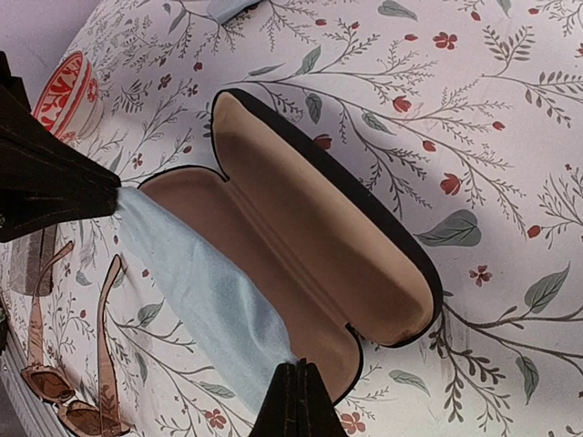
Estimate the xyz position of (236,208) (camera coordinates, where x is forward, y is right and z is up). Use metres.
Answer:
(0.178, -0.033, 0.004)

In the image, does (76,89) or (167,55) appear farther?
(167,55)

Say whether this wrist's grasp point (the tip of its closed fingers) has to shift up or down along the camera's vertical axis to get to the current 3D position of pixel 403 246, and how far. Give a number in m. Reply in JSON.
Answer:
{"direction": "up", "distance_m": 0.042}

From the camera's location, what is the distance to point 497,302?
0.416ft

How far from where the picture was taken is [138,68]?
278mm

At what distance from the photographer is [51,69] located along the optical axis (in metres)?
0.454

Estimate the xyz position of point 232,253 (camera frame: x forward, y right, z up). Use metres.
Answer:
(0.160, -0.032, -0.019)

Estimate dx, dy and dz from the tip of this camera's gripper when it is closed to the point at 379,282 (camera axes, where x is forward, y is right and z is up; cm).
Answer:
(2.5, 3.3, 2.6)

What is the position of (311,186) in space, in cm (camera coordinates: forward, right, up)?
(12.8, 0.8, 1.3)

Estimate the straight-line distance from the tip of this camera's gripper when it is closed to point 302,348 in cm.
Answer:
4.3

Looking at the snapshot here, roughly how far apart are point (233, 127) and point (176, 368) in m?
0.161

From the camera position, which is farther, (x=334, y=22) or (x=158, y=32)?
(x=158, y=32)

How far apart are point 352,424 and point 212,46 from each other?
0.975 feet

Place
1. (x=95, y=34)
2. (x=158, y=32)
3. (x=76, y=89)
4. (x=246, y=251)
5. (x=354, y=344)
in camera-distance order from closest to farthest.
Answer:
(x=354, y=344) → (x=246, y=251) → (x=76, y=89) → (x=158, y=32) → (x=95, y=34)

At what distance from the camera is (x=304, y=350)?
0.135 metres

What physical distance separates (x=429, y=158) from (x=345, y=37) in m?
0.107

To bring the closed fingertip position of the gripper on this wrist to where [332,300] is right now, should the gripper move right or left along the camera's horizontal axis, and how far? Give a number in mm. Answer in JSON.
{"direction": "right", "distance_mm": 18}

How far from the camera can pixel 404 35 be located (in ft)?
0.574

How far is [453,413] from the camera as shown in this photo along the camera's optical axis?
0.122 metres

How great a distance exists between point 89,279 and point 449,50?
0.336 meters

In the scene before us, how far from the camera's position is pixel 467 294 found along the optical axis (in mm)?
134

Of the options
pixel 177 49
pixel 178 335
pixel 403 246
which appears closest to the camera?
pixel 403 246

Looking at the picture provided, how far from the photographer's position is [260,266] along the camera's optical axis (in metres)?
0.158

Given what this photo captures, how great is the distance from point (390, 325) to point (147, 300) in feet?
0.558

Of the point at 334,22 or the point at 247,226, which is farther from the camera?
the point at 334,22

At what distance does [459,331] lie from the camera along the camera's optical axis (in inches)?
5.16

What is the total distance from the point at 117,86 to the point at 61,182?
0.253 metres
